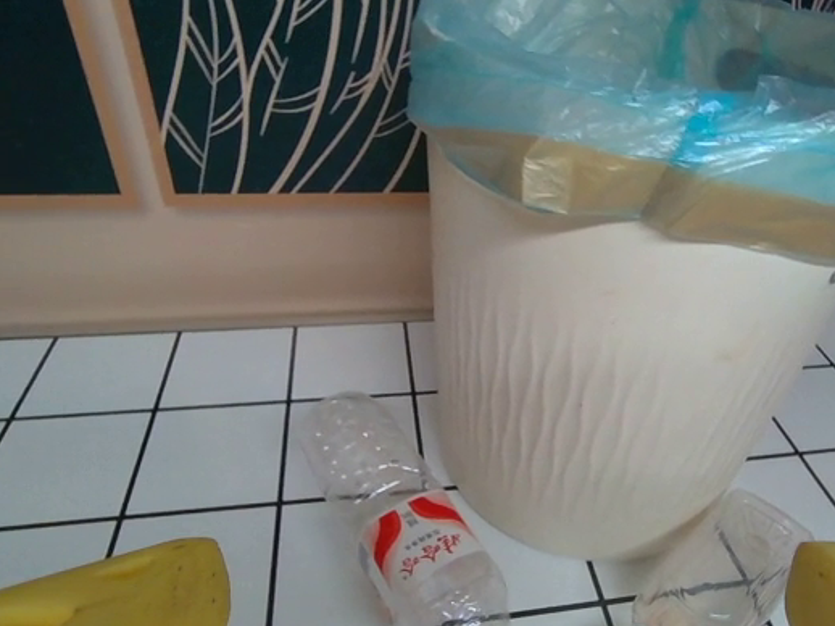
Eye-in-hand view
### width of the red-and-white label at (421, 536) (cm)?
5.7cm.

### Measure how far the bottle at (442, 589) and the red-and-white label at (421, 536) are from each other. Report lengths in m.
0.031m.

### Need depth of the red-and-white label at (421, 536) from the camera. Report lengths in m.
0.349m.

